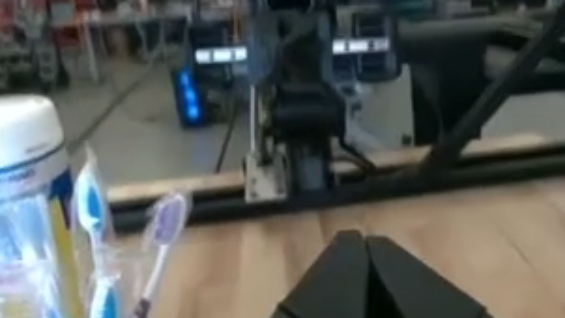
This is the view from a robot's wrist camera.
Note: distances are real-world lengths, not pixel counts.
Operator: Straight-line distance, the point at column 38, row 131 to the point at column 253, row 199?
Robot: Approx. 35.2 cm
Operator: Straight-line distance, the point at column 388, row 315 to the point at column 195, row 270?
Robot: Approx. 57.1 cm
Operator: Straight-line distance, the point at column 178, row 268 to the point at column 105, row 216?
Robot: Approx. 33.0 cm
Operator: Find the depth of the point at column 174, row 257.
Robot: Approx. 67.0 cm
